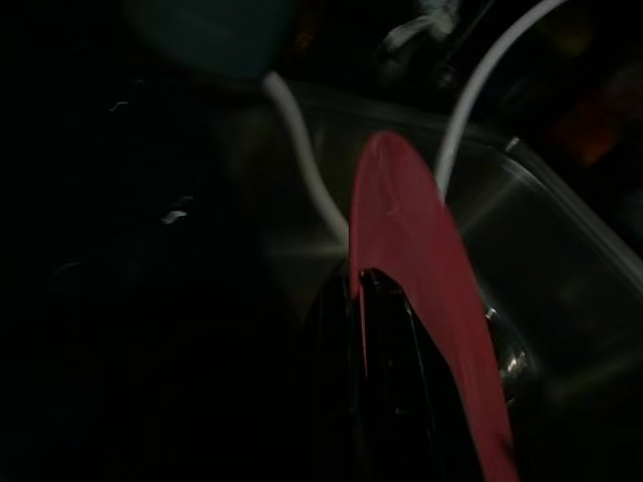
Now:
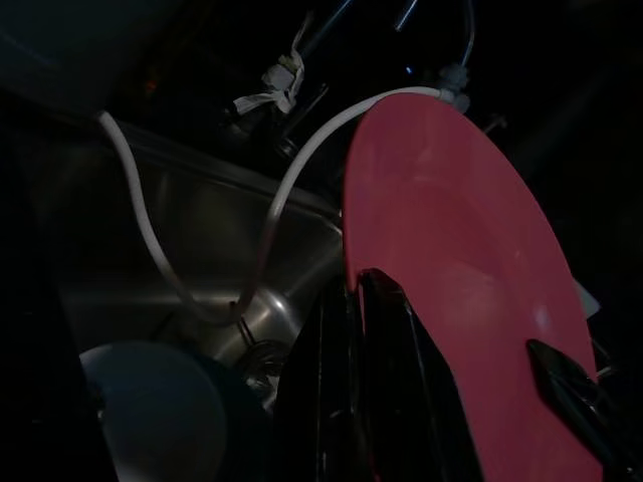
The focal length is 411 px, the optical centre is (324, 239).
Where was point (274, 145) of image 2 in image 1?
[434, 74]
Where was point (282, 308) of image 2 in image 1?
hidden
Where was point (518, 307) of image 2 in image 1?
out of view
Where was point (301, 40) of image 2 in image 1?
out of view
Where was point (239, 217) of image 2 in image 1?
hidden
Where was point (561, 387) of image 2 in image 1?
out of view
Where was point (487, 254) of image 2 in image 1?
out of view
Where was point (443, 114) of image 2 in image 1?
out of view
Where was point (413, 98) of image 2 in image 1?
out of view
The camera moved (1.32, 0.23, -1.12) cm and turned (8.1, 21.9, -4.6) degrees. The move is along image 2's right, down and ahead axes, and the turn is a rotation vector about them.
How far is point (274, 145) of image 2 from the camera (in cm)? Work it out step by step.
In image 1: (434, 74)
Lens distortion: small
With the camera's turn undone = (434, 74) rotated by (-8.1, -21.9, 4.6) degrees = (282, 145)
Parallax in x = 282 - 274 = 8 px, too small to triangulate
Depth: about 55.8 cm
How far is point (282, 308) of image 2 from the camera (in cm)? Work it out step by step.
In image 1: hidden, so can't triangulate
Depth: about 63.2 cm
